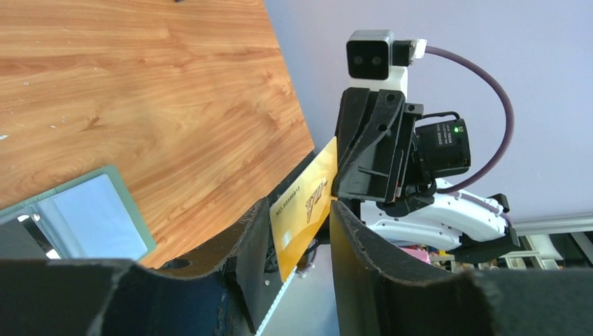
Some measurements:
Q: Give me the direct distance from point (382, 15) to point (310, 88). Measure in mm. Return JSON.
A: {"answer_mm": 233}
Q: does point (382, 15) sit further than 2000 millimeters away from the lens
Return JSON.
A: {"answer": false}
Q: From this vantage point, how far off is point (263, 154) (mm)? Return JSON.
A: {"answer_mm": 578}
Q: Of point (151, 217) and point (310, 88), which lies nearer to the camera? Return JSON.
A: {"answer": "point (151, 217)"}
